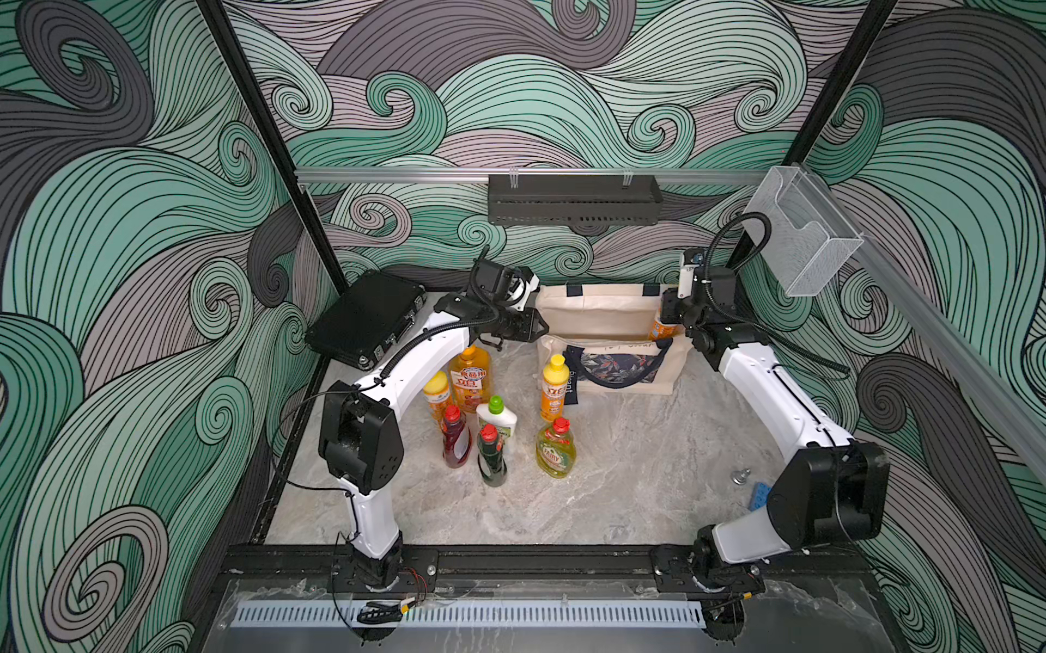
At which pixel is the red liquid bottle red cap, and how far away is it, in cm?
(457, 440), 79.3 cm
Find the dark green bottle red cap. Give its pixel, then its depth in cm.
(493, 469), 77.5 cm
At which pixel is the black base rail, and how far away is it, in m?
(425, 571), 0.746 m
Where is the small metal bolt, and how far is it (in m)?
(739, 477), 0.848 m
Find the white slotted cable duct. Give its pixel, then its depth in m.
(352, 614), 0.708 m
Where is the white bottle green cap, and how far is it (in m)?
(494, 412), 0.785 m
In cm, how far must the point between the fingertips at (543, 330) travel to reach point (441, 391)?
24.8
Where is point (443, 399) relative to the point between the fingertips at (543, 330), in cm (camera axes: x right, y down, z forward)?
-21.0, 14.3, -2.6
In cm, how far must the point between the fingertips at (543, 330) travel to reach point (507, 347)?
27.4
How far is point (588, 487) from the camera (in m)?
0.85
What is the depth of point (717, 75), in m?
0.83
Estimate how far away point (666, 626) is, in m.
0.70
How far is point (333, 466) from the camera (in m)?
0.51
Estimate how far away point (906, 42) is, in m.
0.69
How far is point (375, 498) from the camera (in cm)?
53.0
